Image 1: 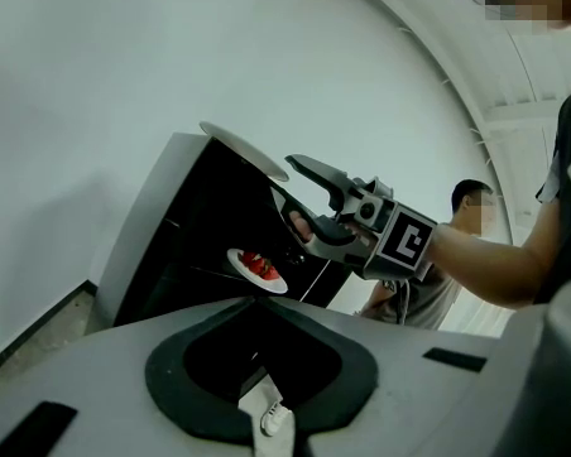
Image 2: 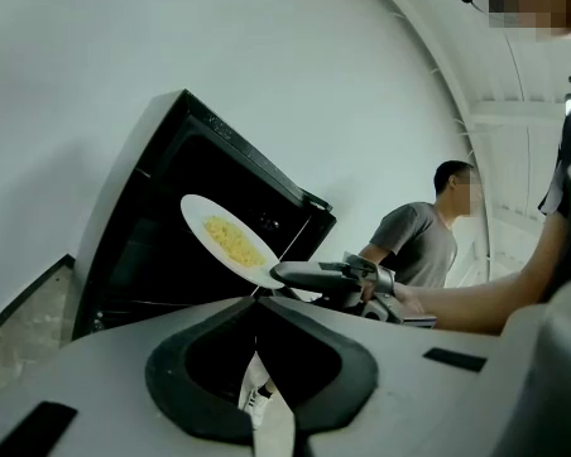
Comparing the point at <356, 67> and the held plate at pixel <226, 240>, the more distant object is the point at <356, 67>.
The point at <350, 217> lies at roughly 132.3 centimeters from the camera.
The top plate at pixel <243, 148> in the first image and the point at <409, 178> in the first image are 146.4 centimeters apart.
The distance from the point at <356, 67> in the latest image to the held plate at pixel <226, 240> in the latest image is 137.4 centimeters.
